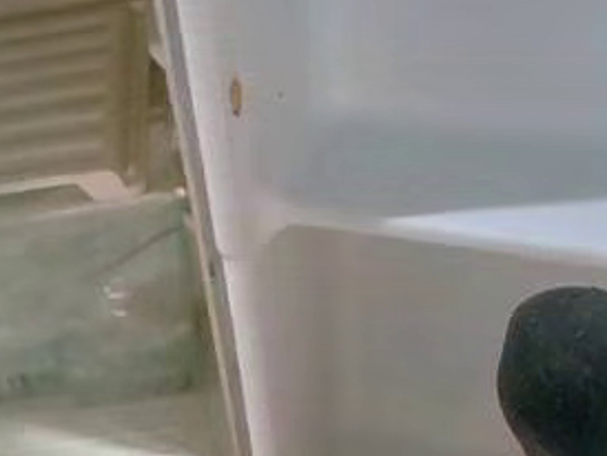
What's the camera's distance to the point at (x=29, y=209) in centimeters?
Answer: 61.9
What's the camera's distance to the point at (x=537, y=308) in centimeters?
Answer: 10.2
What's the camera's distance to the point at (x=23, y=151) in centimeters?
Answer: 64.6
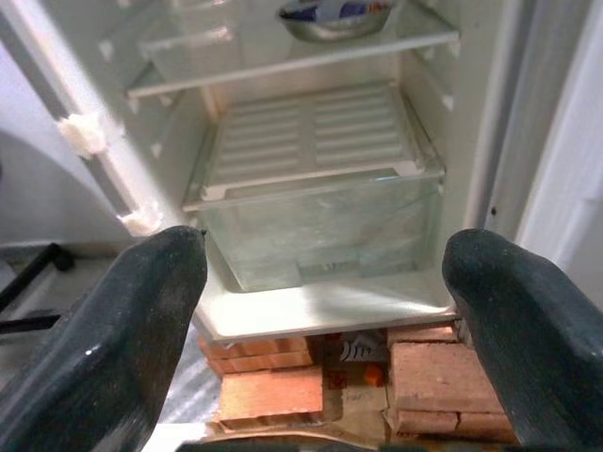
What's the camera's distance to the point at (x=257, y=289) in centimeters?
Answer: 72.2
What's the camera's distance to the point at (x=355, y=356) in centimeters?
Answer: 85.8
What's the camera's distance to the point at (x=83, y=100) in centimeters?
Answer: 38.1
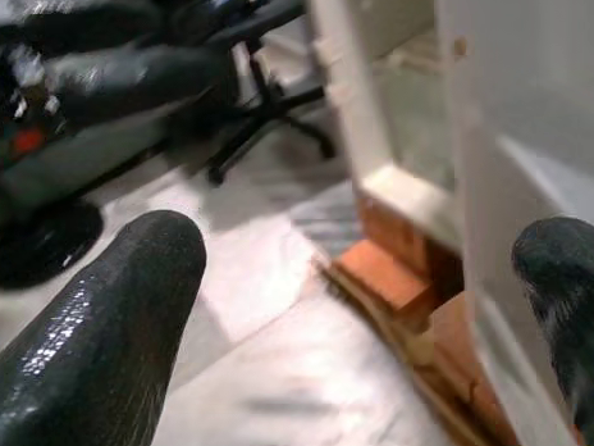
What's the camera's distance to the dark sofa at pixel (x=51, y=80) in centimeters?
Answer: 23.4
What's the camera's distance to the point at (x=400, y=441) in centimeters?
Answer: 88.2
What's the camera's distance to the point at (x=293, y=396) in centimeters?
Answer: 100.4
